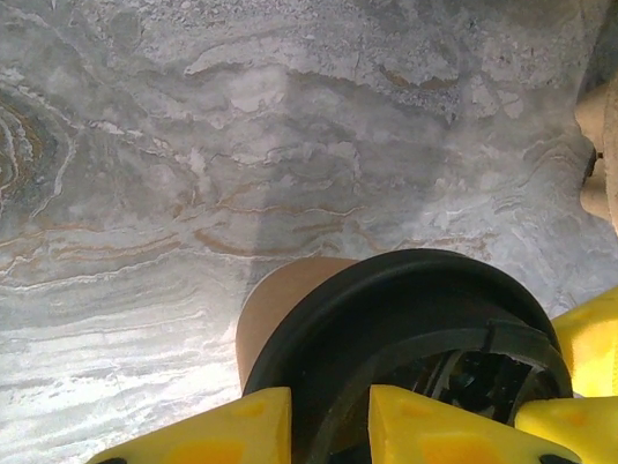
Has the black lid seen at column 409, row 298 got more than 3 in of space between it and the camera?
Yes.

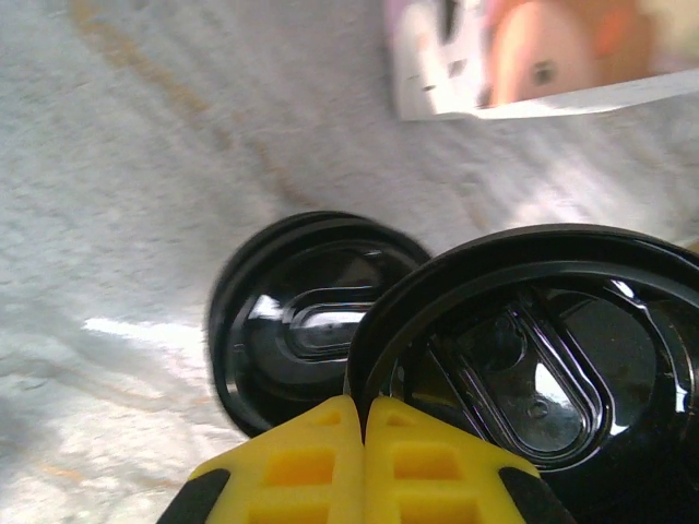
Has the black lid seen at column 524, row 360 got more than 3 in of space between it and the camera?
Yes.

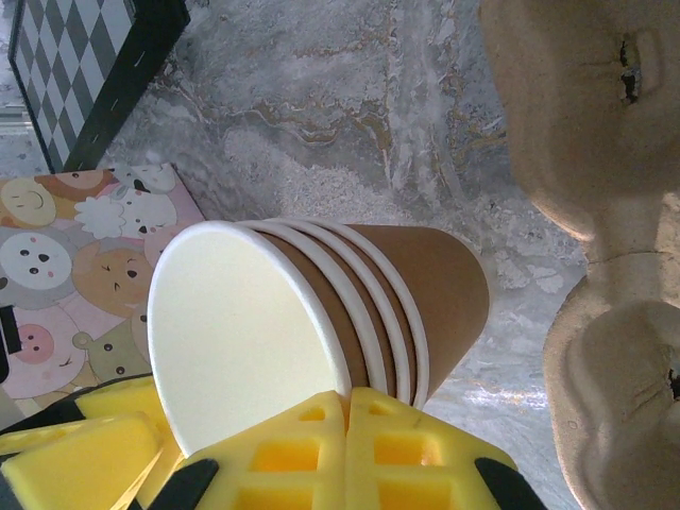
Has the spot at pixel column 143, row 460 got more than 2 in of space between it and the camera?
Yes.

